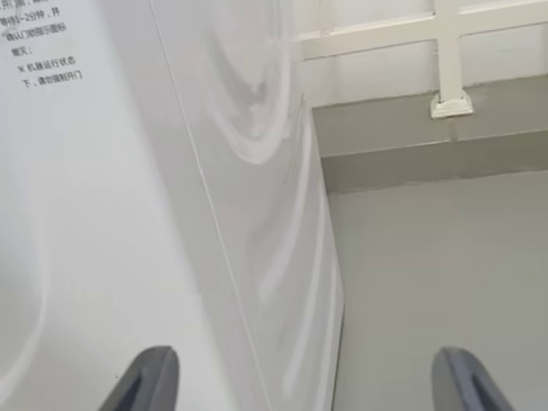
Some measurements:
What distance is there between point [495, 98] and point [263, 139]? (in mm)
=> 773 millimetres
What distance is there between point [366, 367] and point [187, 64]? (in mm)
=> 477 millimetres
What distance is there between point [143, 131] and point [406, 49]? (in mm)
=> 903 millimetres
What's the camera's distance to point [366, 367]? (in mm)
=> 721 millimetres
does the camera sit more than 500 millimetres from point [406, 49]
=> yes
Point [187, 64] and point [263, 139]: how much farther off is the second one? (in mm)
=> 128 millimetres
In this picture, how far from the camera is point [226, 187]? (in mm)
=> 396 millimetres
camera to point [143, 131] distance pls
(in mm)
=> 299 millimetres
